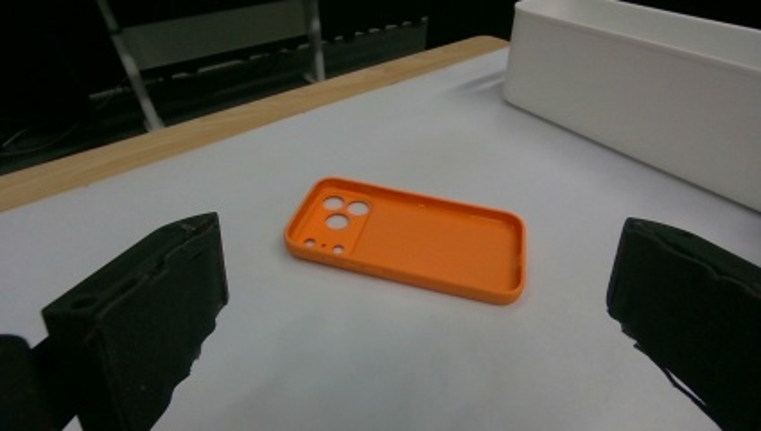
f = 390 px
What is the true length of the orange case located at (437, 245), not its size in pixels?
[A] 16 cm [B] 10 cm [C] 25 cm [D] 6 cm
A
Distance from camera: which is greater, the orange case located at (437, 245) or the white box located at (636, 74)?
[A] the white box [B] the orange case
A
